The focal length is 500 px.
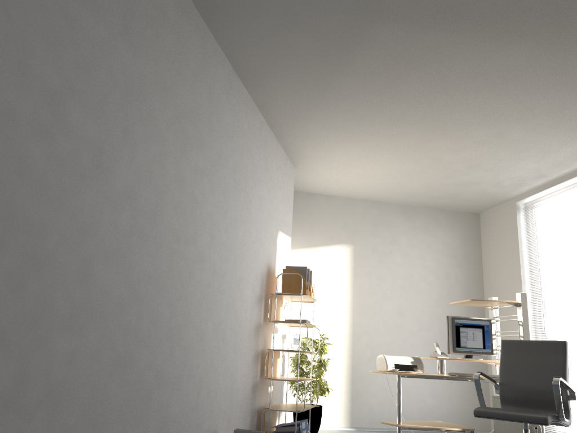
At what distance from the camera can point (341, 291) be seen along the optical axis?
21.5 feet

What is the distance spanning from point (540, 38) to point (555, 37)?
9 centimetres

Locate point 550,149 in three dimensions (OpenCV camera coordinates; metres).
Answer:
(2.67, -0.69, 5.09)

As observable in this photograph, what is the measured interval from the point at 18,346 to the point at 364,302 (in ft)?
17.2

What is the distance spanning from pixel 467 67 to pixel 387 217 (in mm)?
3412

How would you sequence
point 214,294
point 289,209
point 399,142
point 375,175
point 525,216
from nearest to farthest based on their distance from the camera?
point 214,294 → point 399,142 → point 289,209 → point 375,175 → point 525,216

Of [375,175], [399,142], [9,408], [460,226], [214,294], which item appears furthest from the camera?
[460,226]

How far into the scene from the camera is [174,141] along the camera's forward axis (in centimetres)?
296

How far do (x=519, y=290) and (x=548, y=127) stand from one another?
98.0 inches

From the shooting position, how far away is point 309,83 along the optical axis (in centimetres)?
410

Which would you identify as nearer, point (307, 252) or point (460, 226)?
point (307, 252)

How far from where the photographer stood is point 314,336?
20.7 feet

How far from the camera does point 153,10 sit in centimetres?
273

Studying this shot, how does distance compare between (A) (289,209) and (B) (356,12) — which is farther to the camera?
(A) (289,209)

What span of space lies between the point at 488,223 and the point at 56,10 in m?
6.43

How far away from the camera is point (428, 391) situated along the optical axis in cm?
648

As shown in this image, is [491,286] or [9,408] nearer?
[9,408]

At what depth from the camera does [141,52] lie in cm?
261

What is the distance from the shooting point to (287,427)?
14.4ft

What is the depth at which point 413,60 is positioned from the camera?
3722mm

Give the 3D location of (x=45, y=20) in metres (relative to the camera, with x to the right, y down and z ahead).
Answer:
(-0.93, -0.75, 1.93)

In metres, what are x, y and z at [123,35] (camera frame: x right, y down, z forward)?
(-0.81, -0.89, 2.45)

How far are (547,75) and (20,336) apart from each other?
12.7ft
